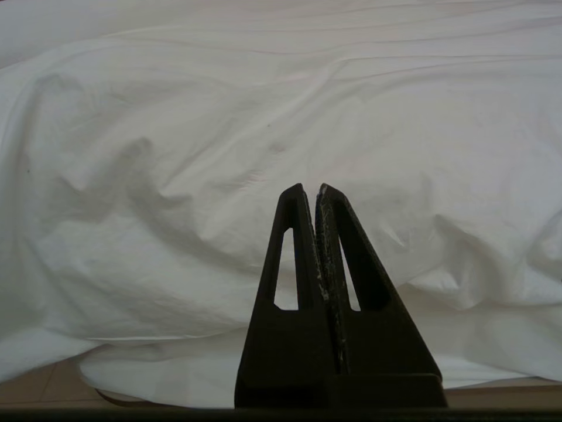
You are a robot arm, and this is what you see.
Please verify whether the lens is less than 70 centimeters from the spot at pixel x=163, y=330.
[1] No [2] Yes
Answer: [2] Yes
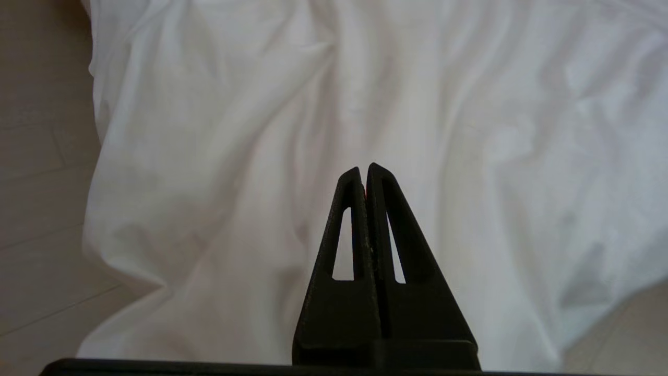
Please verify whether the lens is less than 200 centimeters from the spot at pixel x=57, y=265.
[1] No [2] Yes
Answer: [2] Yes
